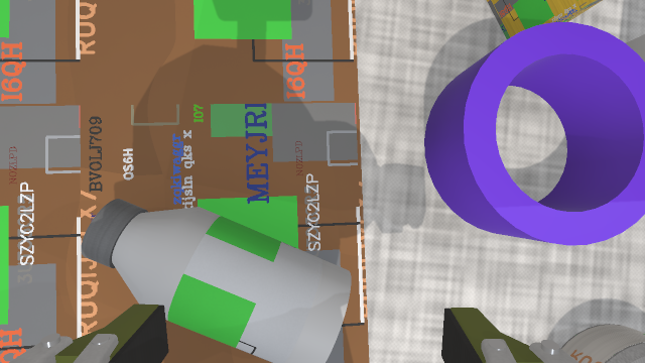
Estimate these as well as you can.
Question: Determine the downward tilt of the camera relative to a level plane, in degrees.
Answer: roughly 84°

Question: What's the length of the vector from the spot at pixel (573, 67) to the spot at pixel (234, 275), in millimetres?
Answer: roughly 196 millimetres

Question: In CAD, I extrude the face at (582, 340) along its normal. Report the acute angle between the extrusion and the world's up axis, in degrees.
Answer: roughly 90°

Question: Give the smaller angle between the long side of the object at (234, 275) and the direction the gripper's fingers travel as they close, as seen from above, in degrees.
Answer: roughly 23°

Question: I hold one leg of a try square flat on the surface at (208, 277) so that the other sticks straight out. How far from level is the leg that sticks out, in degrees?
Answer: roughly 81°

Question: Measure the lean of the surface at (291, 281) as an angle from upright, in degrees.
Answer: roughly 55°

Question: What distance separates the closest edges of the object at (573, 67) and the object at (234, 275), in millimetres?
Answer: roughly 70 millimetres

